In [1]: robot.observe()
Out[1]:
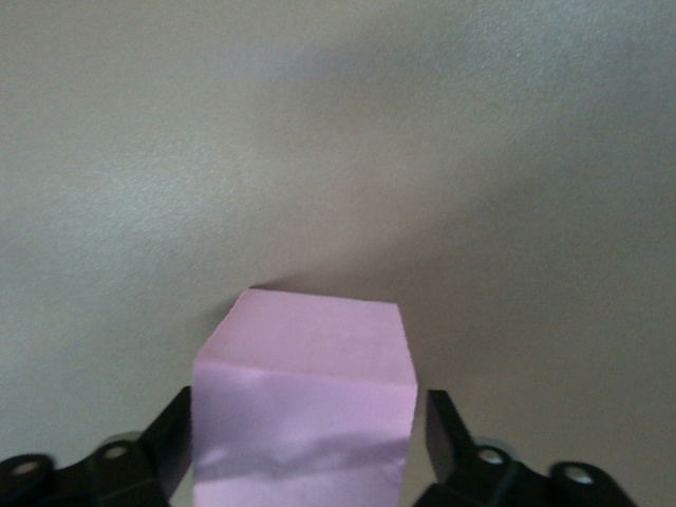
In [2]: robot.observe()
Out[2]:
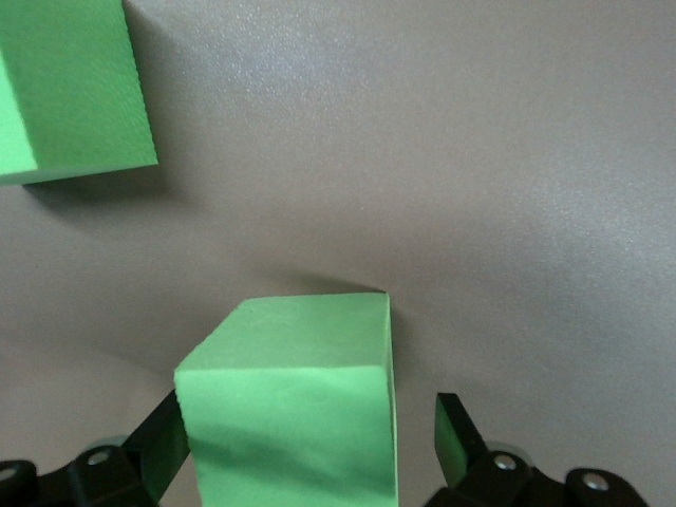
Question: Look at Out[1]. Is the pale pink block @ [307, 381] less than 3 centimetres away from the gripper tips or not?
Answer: No.

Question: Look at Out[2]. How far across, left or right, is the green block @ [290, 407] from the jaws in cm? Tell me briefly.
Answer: 0.3 centimetres to the left, approximately.

